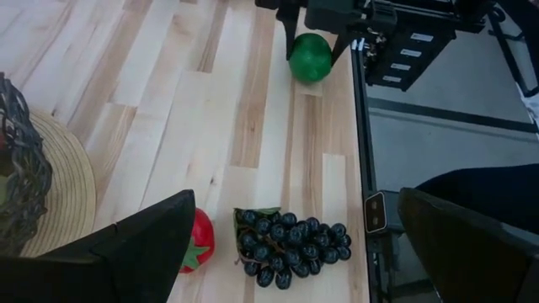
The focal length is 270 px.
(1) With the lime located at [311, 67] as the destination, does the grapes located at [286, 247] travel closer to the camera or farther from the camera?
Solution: Farther.
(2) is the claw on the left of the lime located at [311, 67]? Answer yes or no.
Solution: Yes.
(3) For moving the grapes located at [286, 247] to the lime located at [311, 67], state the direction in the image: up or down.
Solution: Up.
